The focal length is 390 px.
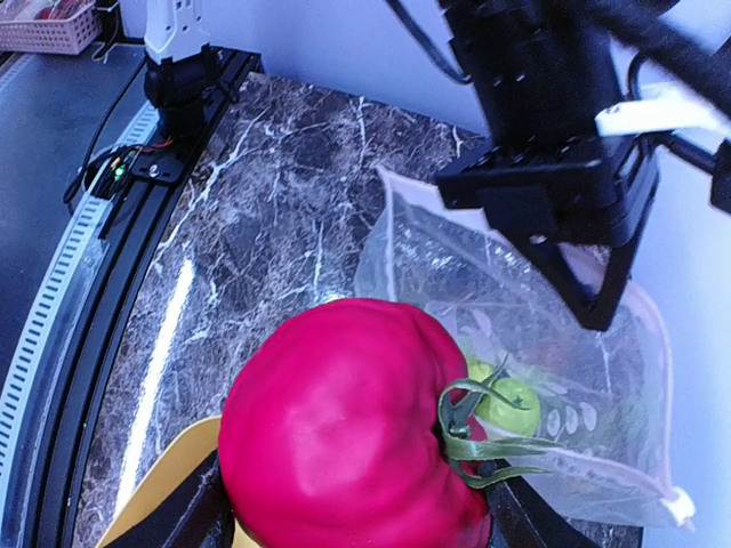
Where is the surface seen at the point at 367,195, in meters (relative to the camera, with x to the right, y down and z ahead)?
(0.016, -0.103, 0.505)

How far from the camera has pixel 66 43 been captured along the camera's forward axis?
1.569 feet

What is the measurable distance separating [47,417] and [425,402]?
41.4 cm

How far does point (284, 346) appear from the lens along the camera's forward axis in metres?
0.085

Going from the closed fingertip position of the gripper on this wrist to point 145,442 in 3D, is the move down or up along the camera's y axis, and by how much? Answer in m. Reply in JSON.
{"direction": "down", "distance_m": 0.111}

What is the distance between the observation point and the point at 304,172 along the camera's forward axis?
497 millimetres

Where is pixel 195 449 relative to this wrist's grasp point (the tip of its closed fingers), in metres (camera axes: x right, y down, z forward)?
(-0.118, 0.077, 0.161)

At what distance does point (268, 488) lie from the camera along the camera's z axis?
0.213ft

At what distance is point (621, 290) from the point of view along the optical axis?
0.137m

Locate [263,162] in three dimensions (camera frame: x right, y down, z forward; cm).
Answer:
(-12.1, -14.7, 49.1)

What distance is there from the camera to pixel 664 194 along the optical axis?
1.761 ft

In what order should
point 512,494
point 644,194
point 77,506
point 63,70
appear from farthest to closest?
point 63,70, point 77,506, point 644,194, point 512,494

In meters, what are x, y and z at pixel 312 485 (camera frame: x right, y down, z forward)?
(-0.008, 0.038, 0.063)

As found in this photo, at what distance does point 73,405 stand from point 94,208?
238 mm

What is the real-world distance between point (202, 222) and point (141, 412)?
22.6 cm

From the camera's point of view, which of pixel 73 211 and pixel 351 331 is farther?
pixel 73 211

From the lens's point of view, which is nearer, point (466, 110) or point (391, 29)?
point (391, 29)

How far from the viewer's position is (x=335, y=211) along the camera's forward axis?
1.583ft

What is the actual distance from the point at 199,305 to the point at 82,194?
8.95 inches

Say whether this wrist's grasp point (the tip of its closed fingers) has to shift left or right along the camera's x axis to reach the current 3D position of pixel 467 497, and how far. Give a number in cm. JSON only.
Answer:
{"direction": "right", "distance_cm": 2.5}

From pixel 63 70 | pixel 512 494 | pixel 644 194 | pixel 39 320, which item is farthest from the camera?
pixel 63 70

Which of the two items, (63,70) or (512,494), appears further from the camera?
(63,70)

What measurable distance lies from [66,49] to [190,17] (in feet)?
1.380

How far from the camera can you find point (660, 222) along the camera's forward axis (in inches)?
21.20

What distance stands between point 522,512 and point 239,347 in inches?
14.01

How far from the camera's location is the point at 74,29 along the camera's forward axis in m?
0.460

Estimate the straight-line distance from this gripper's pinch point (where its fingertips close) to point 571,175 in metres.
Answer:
0.099
